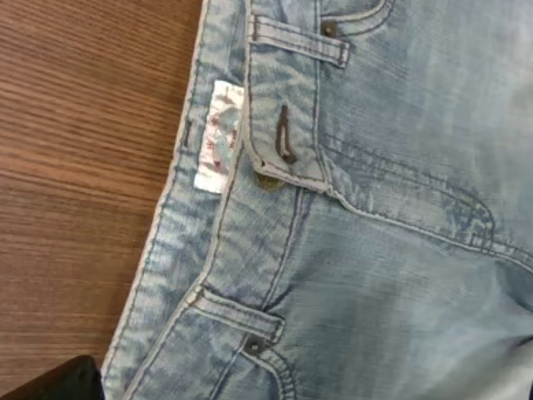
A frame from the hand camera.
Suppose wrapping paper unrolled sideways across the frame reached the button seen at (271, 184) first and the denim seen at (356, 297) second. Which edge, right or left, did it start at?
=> left
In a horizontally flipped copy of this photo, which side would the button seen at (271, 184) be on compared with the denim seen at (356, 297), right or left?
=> right
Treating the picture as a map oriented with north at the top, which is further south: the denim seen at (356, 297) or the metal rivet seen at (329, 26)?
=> the denim
